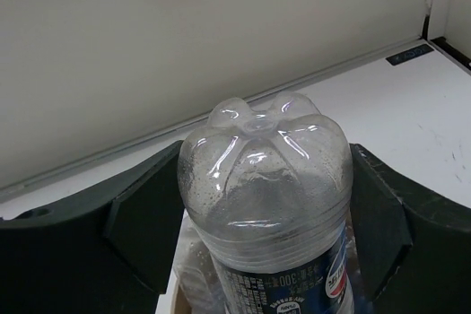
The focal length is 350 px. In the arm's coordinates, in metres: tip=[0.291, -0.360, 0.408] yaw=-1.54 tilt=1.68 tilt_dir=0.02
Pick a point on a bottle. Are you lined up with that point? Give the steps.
Bottle: at (266, 175)
Going straight down, the gripper lands at: (267, 150)
Gap right in the image ≈ 0.003 m
Gap up in the image ≈ -0.026 m
Image right, in the arm's axes = (cos(yaw), sin(yaw)) = (cos(-1.54), sin(-1.54)) = (0.031, -1.000)
Image up, in the arm's axes = (-sin(yaw), cos(yaw)) = (1.000, 0.031)
Move = gap right * image right + gap up * image up = 0.003 * (0.031, -1.000) + (-0.026) * (1.000, 0.031) = (-0.026, -0.004) m
Target = tip + move = (0.291, -0.360) + (-0.026, -0.004) = (0.265, -0.364) m
Distance to move = sqrt((-0.026)^2 + (-0.004)^2) = 0.026 m
Lined up (within 0.02 m)? 0.026 >= 0.02, so no
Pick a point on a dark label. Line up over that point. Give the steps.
Dark label: at (306, 293)
Going straight down, the gripper lands at: (267, 150)
Gap right in the image ≈ 0.013 m
Gap up in the image ≈ -0.049 m
Image right, in the arm's axes = (cos(yaw), sin(yaw)) = (cos(-1.54), sin(-1.54)) = (0.031, -1.000)
Image up, in the arm's axes = (-sin(yaw), cos(yaw)) = (1.000, 0.031)
Move = gap right * image right + gap up * image up = 0.013 * (0.031, -1.000) + (-0.049) * (1.000, 0.031) = (-0.049, -0.015) m
Target = tip + move = (0.291, -0.360) + (-0.049, -0.015) = (0.242, -0.375) m
Distance to move = sqrt((-0.049)^2 + (-0.015)^2) = 0.051 m
Lined up to begin with (within 0.02 m)? 0.051 >= 0.02, so no
